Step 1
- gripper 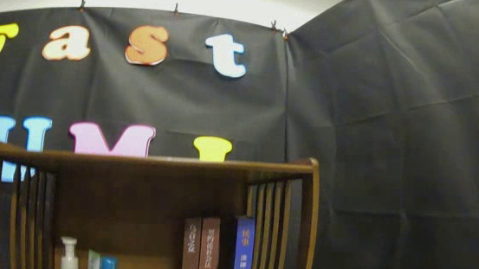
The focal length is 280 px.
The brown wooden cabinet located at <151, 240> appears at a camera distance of 26.5 inches.
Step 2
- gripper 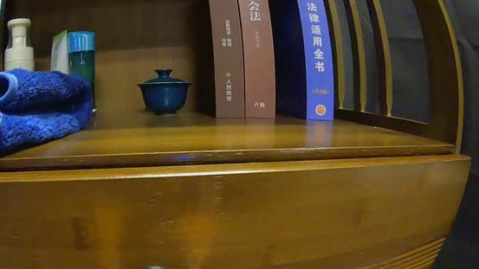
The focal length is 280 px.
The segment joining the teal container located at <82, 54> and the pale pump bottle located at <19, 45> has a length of 3.9 inches.
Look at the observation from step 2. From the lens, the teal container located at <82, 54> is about 12.6 inches away.
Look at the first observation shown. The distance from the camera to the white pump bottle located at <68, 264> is 19.3 inches.
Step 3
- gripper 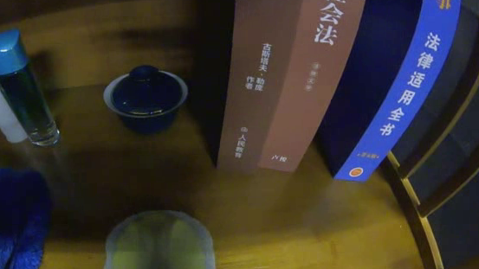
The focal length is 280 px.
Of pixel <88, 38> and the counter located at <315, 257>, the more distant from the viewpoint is pixel <88, 38>.
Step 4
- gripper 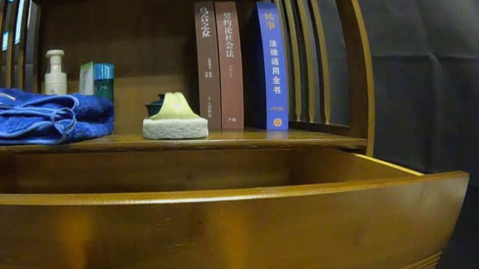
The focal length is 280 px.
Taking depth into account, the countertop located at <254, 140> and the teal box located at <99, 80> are 13.1 inches apart.
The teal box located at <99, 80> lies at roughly 18.2 inches from the camera.
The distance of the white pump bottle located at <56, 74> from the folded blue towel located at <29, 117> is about 9.8 inches.
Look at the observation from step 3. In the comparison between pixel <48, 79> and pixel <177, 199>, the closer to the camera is pixel <177, 199>.
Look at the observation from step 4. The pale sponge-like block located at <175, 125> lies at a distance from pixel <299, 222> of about 7.5 inches.
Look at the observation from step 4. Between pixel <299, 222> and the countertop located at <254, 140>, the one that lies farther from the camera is the countertop located at <254, 140>.
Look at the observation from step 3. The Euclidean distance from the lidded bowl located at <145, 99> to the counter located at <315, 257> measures 8.1 inches.
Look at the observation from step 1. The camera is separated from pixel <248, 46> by 58.3 inches.
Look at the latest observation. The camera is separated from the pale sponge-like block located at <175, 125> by 11.6 inches.
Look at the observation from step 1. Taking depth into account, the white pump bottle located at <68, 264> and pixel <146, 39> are 47.0 inches apart.
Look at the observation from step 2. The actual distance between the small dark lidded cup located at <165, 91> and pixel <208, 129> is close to 6.2 inches.
